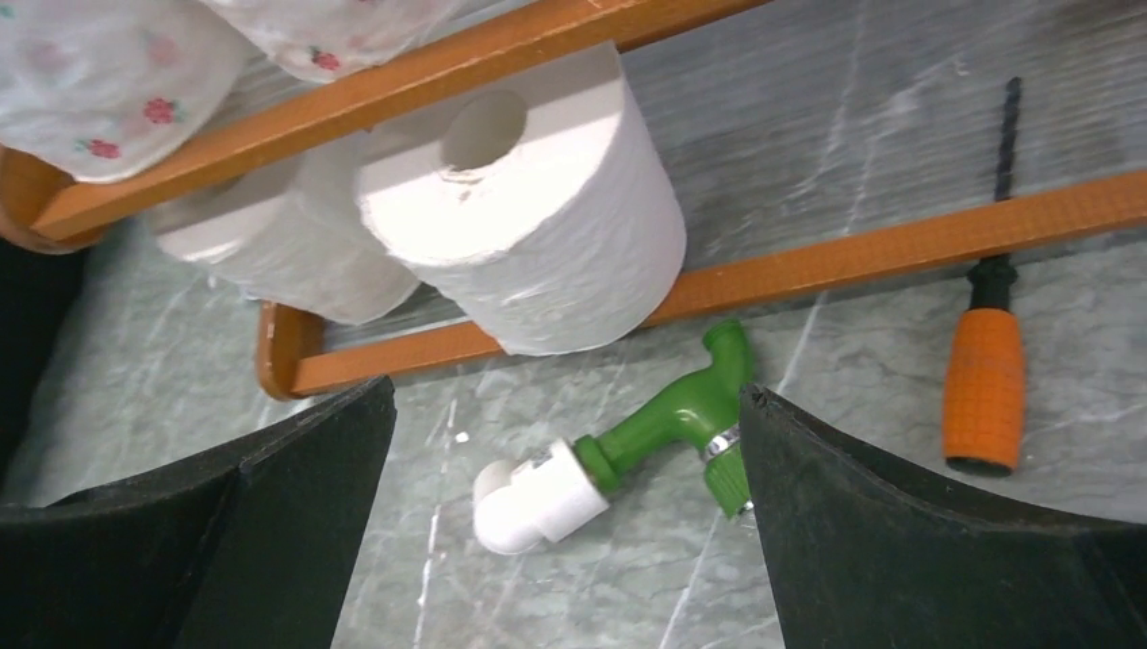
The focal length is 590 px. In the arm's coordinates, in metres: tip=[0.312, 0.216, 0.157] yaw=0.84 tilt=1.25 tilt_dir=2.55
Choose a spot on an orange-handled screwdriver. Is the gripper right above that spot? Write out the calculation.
Orange-handled screwdriver: pixel (985, 365)
Going straight down, the gripper lands at: (691, 460)
Gap right in the picture ≈ 0.120 m
Gap up in the picture ≈ 0.027 m
Picture right, in the arm's axes = (cos(yaw), sin(yaw)) = (cos(0.84), sin(0.84)) = (0.667, 0.745)
Picture up, in the arm's axes = (-sin(yaw), cos(yaw)) = (-0.745, 0.667)
Move = gap right × picture right + gap up × picture up = 0.120 × (0.667, 0.745) + 0.027 × (-0.745, 0.667) = (0.060, 0.107) m
New position = tip + move = (0.312, 0.216) + (0.060, 0.107) = (0.372, 0.323) m
Distance to move = √(0.060² + 0.107²) = 0.123 m
Lined up (within 0.02 m)? 0.123 ≥ 0.02, so no
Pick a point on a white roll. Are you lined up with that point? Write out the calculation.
White roll: pixel (516, 192)
Going straight down, the gripper lands at: (691, 460)
Gap right in the picture ≈ -0.027 m
Gap up in the picture ≈ 0.077 m
Picture right, in the arm's axes = (cos(yaw), sin(yaw)) = (cos(0.84), sin(0.84)) = (0.667, 0.745)
Picture up, in the arm's axes = (-sin(yaw), cos(yaw)) = (-0.745, 0.667)
Move = gap right × picture right + gap up × picture up = -0.027 × (0.667, 0.745) + 0.077 × (-0.745, 0.667) = (-0.075, 0.031) m
New position = tip + move = (0.312, 0.216) + (-0.075, 0.031) = (0.237, 0.247) m
Distance to move = √((-0.075)² + 0.031²) = 0.081 m
Lined up (within 0.02 m)? 0.081 ≥ 0.02, so no
